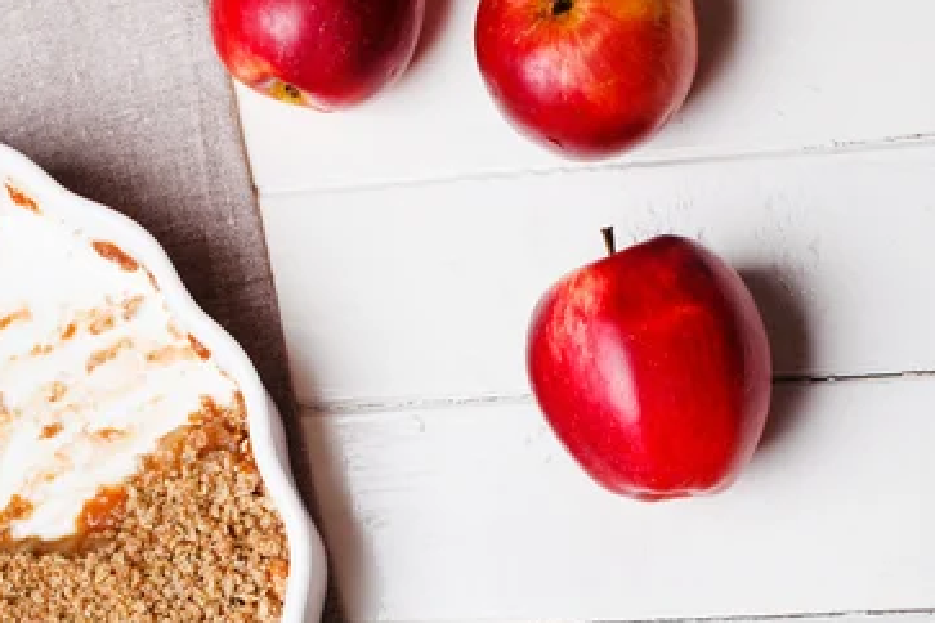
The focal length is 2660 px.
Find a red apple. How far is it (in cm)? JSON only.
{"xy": [652, 369], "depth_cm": 77.5}
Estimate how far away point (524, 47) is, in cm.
78.4
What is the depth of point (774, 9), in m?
0.82
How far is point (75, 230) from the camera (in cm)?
84.7
